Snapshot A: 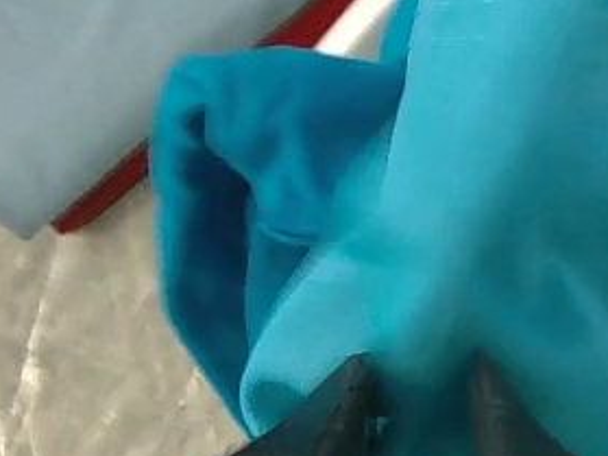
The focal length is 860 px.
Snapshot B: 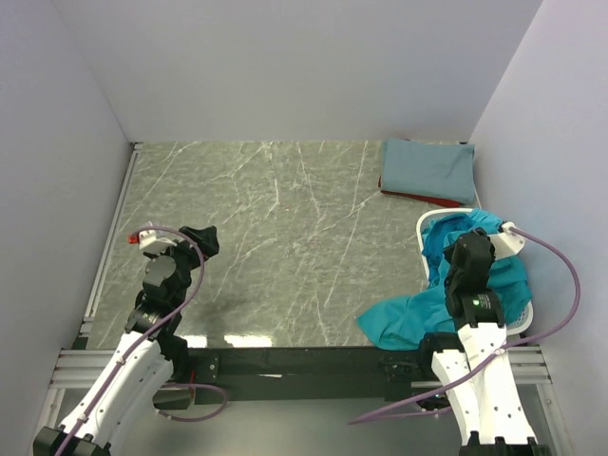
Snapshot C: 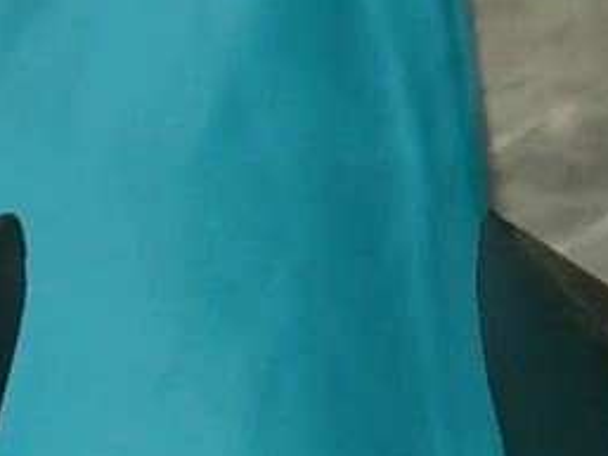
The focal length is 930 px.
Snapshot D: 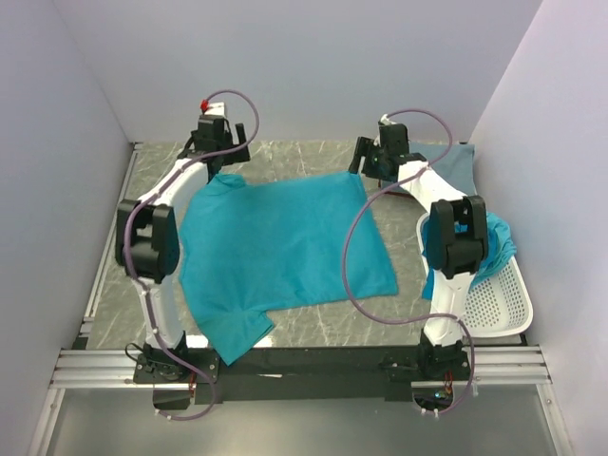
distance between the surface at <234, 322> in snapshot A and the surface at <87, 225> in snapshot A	29.2 centimetres
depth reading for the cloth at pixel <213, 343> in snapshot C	26.1 centimetres
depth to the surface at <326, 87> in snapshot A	18.0 centimetres
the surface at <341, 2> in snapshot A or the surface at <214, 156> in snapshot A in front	the surface at <214, 156> in snapshot A
